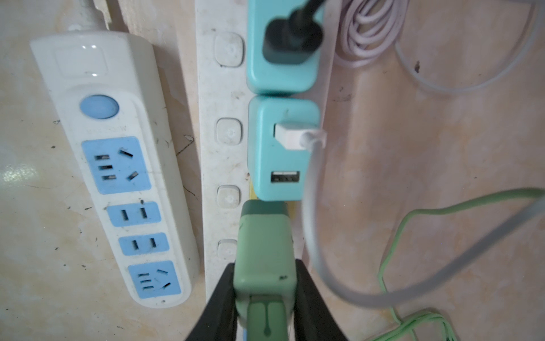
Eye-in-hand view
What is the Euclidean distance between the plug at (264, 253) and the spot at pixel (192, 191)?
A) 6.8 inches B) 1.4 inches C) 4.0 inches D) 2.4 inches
C
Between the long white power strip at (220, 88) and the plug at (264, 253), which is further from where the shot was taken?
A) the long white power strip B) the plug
A
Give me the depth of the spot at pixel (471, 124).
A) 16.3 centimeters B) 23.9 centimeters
A
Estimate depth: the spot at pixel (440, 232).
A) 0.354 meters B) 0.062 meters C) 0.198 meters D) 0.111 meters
C
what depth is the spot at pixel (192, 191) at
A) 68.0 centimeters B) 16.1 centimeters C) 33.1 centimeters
B
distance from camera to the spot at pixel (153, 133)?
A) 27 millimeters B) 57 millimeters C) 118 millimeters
C
